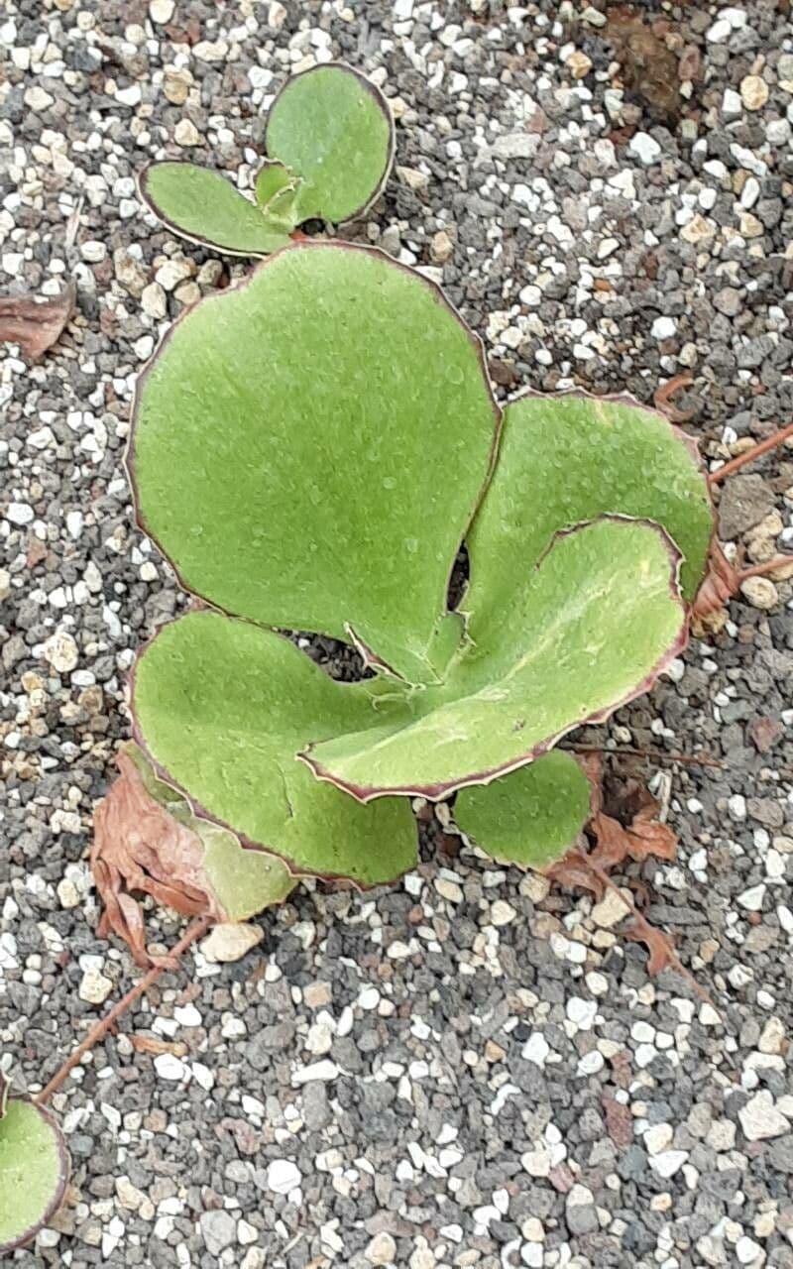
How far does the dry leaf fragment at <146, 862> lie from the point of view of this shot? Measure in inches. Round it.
The camera is 20 in from the dry leaf fragment at <146, 862>.
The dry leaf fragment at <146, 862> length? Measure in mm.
Looks like 47 mm.
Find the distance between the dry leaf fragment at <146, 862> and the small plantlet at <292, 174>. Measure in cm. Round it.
That's roughly 17 cm.
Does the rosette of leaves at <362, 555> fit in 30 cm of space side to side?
Yes
